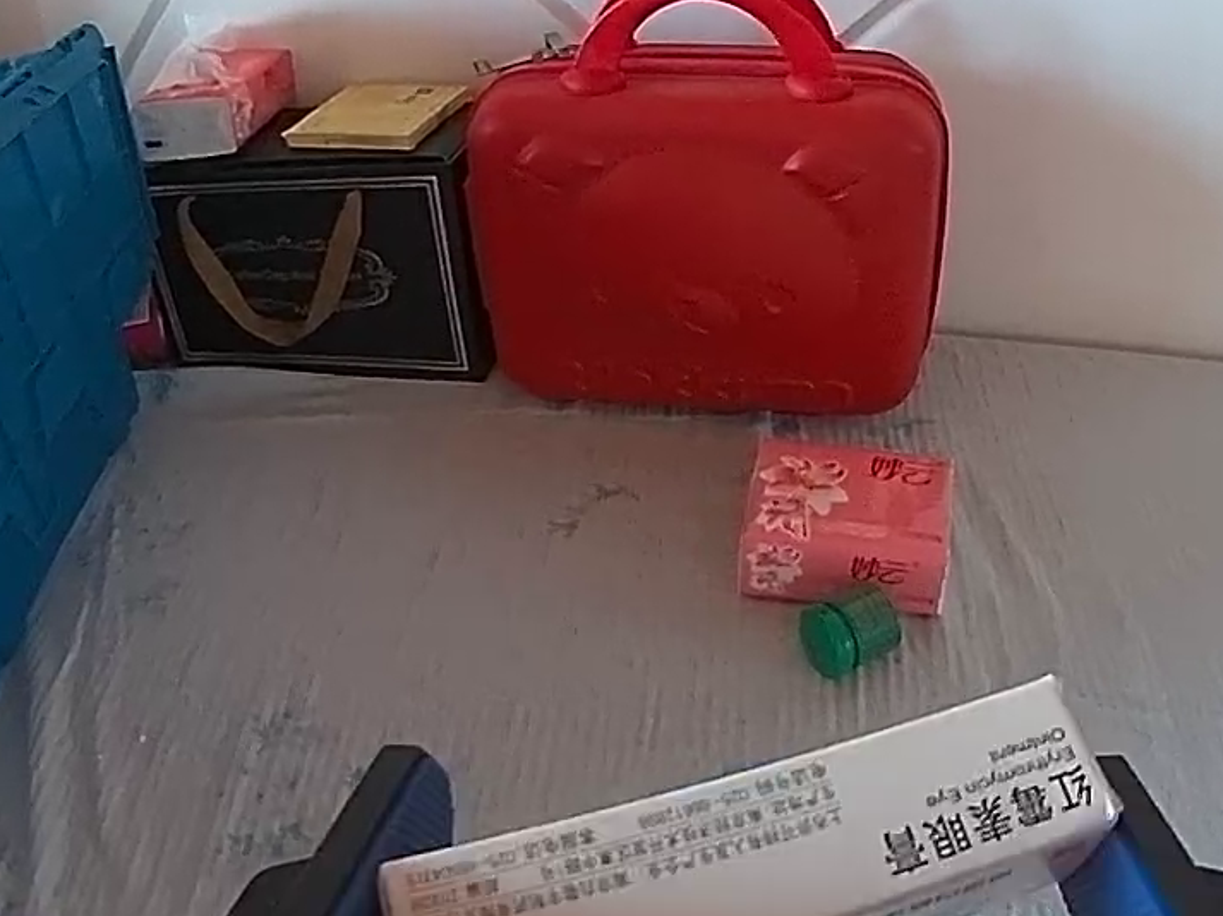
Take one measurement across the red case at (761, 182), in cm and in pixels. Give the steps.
True size ≈ 29.4 cm
Edges: (464, 176), (948, 186)
Size in pixels = √((948 - 464)² + (186 - 176)²) = 484 px
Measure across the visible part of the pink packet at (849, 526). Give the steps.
True size ≈ 11.6 cm
Edges: (742, 516), (950, 536)
Size in pixels = √((950 - 742)² + (536 - 516)²) = 209 px
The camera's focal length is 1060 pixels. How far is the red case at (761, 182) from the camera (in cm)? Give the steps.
Depth = focal length × true size / size in pixels = 1060 × 29.4 / 484 = 64.4 cm
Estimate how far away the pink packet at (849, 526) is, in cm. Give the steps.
Depth = focal length × true size / size in pixels = 1060 × 11.6 / 209 = 58.8 cm
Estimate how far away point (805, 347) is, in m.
0.657
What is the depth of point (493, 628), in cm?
58.8
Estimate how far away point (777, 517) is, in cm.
58.6
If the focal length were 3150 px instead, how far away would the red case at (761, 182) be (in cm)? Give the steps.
Depth = focal length × true size / size in pixels = 3150 × 29.4 / 484 = 191.3 cm
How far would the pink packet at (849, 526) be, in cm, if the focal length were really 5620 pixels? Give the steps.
Depth = focal length × true size / size in pixels = 5620 × 11.6 / 209 = 311.9 cm
